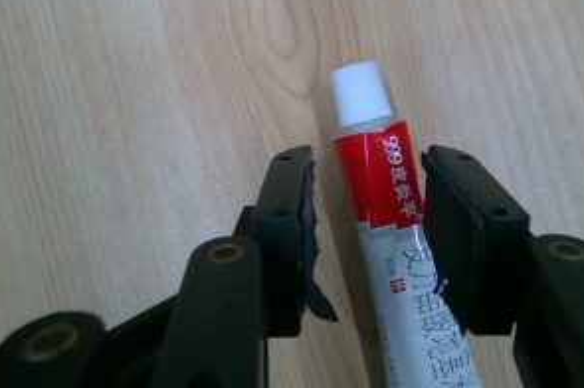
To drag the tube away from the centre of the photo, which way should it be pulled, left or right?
Right.
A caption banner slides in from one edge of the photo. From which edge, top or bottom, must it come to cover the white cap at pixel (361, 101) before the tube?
Top.
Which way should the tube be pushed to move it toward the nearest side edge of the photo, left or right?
Right.
